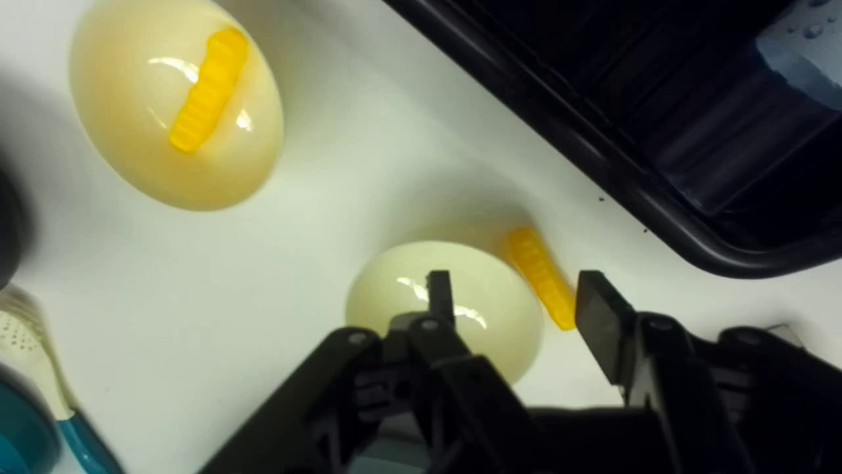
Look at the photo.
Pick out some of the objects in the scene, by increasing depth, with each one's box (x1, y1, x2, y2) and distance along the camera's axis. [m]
black plastic tray: [384, 0, 842, 278]; 0.151 m
yellow crinkle-cut stick: [169, 28, 248, 153]; 0.185 m
cream bowl: [69, 0, 284, 210]; 0.189 m
yellow crinkle-cut stick: [506, 227, 576, 330]; 0.208 m
cream bowl: [346, 241, 543, 384]; 0.220 m
white slotted spoon: [0, 291, 123, 474]; 0.293 m

